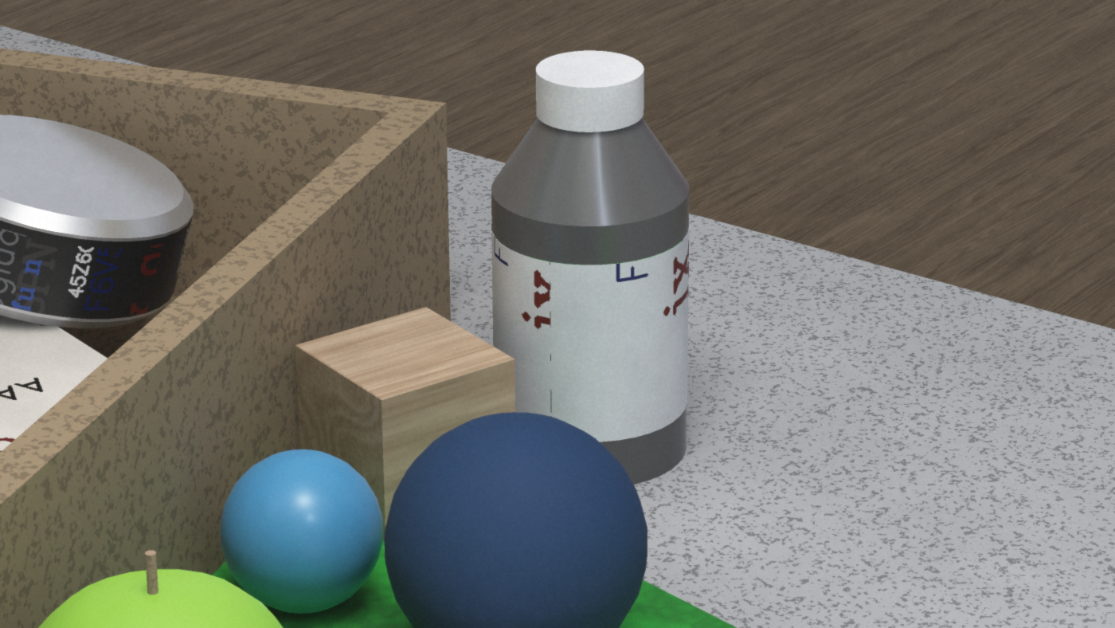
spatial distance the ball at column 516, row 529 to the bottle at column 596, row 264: 12.8cm
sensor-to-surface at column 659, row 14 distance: 419.9cm
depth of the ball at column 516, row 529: 81.3cm
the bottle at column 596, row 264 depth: 92.2cm
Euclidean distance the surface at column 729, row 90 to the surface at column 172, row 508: 310.7cm
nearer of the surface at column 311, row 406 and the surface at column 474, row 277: the surface at column 311, row 406
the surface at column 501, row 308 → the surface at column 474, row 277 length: 14.5cm
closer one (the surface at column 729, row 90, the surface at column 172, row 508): the surface at column 172, row 508
